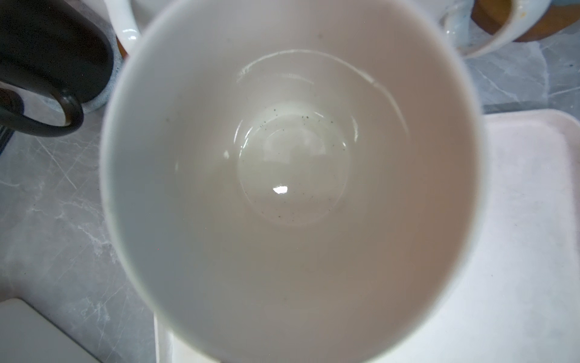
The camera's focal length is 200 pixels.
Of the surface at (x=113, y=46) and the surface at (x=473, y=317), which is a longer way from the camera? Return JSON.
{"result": "surface at (x=113, y=46)"}

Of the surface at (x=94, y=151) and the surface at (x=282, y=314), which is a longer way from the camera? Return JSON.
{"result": "surface at (x=94, y=151)"}

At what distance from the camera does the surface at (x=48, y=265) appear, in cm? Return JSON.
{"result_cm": 21.1}

